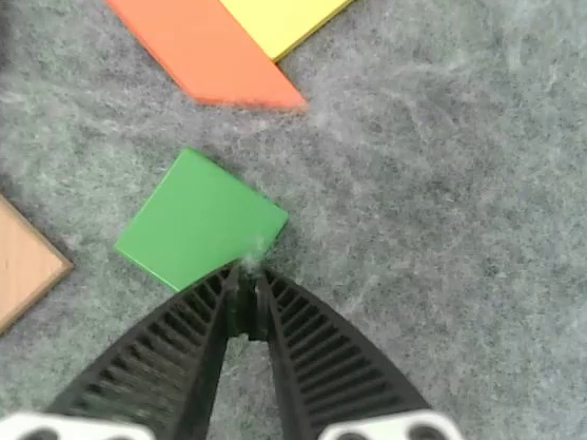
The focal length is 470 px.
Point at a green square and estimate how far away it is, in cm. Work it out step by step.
Pixel: (202, 220)
Edges: (165, 283), (238, 180)
Span in pixels = sqrt((238 - 165)**2 + (283 - 180)**2) = 126 px
Real span ~ 3.5 cm
Distance from the camera = focal length * real span / span in pixels = 470 * 3.5 / 126 = 13.1 cm
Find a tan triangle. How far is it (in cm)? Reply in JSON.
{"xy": [1, 265], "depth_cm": 12.7}
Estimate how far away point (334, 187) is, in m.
0.149
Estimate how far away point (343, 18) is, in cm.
15.8
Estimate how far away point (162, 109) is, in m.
0.143
